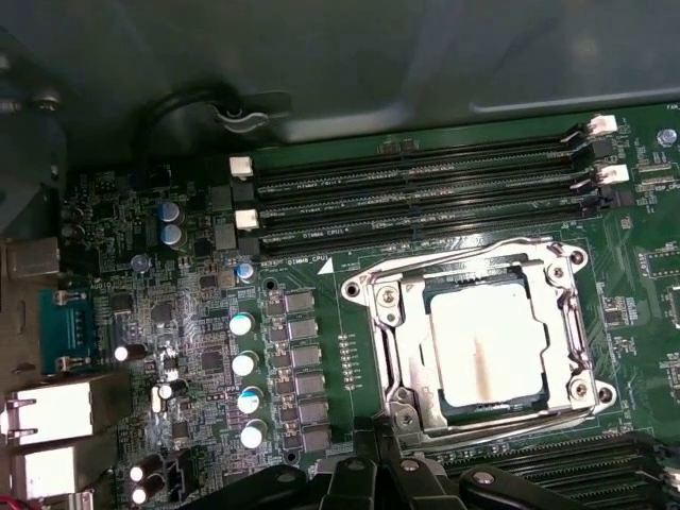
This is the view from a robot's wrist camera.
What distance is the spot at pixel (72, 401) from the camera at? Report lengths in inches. Approx. 5.2 in
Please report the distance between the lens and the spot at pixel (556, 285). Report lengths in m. Approx. 0.167 m
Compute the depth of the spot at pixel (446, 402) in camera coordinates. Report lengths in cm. Approx. 16.0 cm
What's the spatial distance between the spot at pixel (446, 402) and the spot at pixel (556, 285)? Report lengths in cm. Approx. 6.4 cm
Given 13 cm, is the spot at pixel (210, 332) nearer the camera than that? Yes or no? No
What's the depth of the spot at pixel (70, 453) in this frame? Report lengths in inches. Approx. 5.2 in
